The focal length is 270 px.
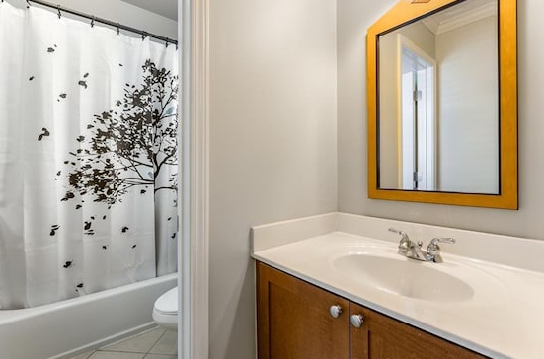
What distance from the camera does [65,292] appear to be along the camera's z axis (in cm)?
171

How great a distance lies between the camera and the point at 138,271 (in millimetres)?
1990

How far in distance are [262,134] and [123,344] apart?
164 centimetres

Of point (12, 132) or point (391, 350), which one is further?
point (12, 132)

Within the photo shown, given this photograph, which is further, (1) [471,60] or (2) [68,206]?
(2) [68,206]

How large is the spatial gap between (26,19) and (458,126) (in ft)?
7.70

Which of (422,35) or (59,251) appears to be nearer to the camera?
(422,35)

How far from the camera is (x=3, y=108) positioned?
1496 millimetres

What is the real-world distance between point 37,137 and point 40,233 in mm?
562

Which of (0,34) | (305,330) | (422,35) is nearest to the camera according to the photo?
(305,330)

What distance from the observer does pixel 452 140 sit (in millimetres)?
1053

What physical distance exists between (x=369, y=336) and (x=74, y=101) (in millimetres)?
2025

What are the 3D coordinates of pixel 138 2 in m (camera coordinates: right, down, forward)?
(-1.06, -1.42, 2.12)

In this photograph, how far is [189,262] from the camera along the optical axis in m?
0.98

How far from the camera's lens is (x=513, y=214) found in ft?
3.00

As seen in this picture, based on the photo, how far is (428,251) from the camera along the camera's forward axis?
1014 millimetres

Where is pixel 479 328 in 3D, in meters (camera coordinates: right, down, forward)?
(0.44, 0.32, 0.57)

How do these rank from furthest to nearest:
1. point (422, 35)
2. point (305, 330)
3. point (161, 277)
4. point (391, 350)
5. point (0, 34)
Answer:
point (161, 277) > point (0, 34) > point (422, 35) > point (305, 330) > point (391, 350)

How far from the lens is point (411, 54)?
116 cm

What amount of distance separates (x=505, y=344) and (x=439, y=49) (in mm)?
1049

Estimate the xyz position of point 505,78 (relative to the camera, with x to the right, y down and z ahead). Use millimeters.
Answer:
(821, -356, 903)

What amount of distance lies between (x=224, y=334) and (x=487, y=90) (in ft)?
4.47

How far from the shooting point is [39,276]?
1628 millimetres
